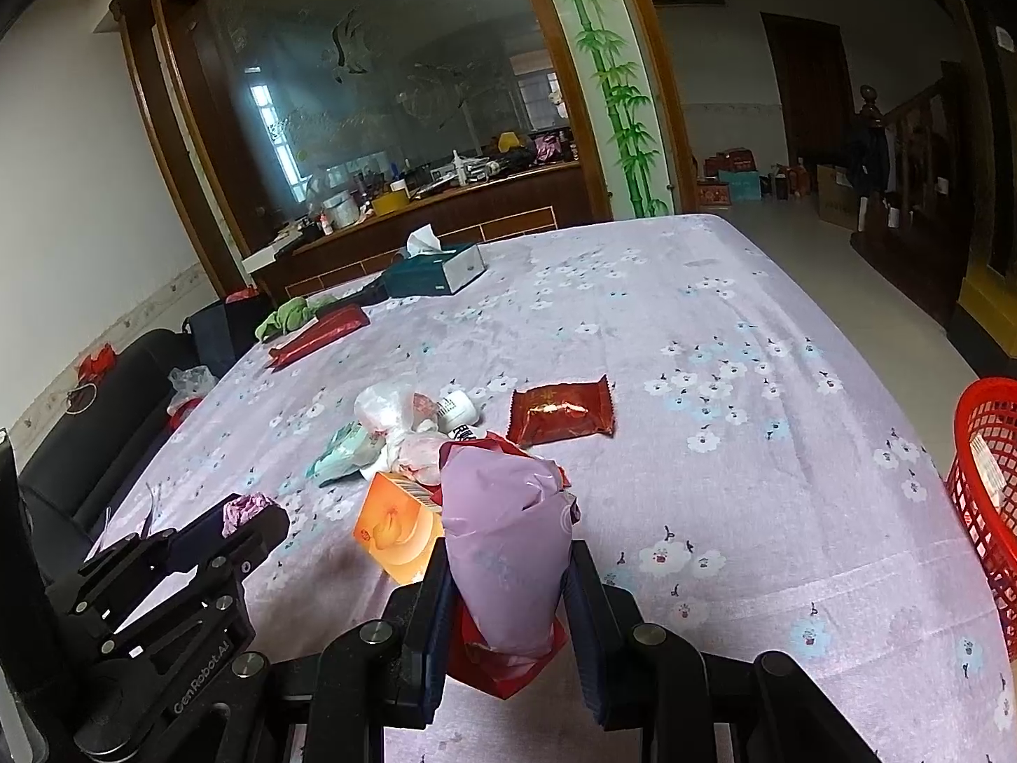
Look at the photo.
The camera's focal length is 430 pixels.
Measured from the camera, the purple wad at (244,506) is 7 inches away.
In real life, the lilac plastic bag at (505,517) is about 2 inches long.
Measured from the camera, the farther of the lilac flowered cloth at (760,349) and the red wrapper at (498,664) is the lilac flowered cloth.
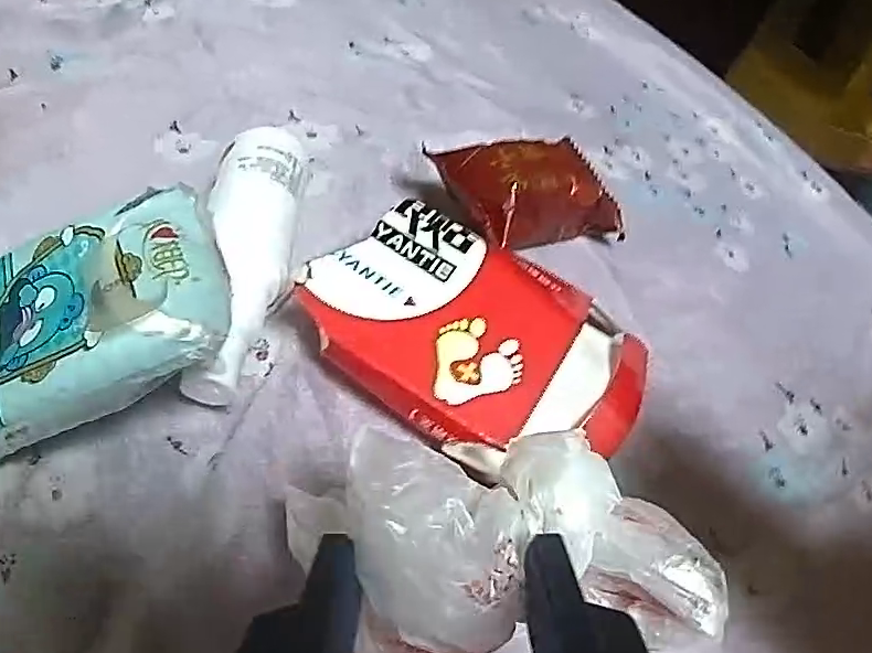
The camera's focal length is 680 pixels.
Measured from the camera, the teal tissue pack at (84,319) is 5 inches away.
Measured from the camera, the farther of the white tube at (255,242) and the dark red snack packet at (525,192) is the dark red snack packet.
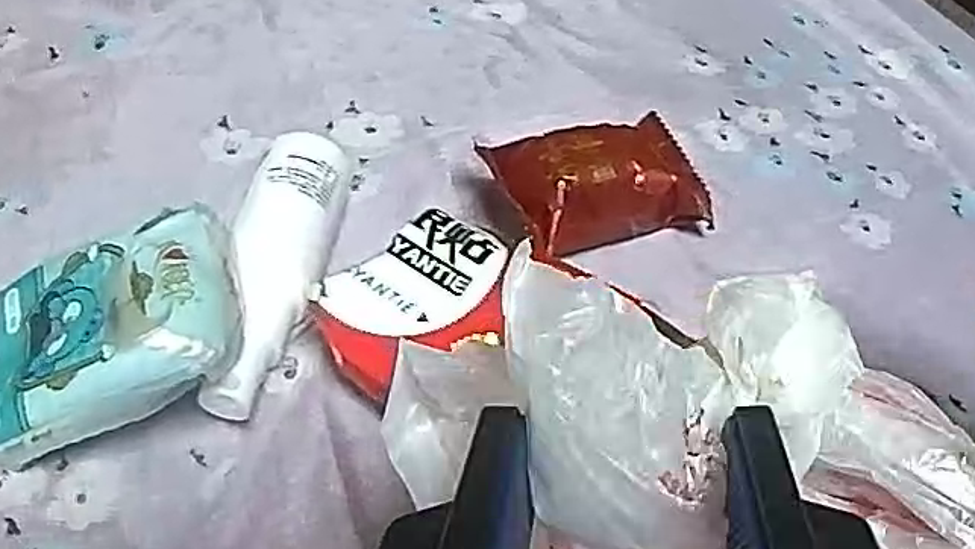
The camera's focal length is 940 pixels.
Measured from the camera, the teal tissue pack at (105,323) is 8 inches away.
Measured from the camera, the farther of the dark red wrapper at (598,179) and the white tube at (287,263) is the dark red wrapper.
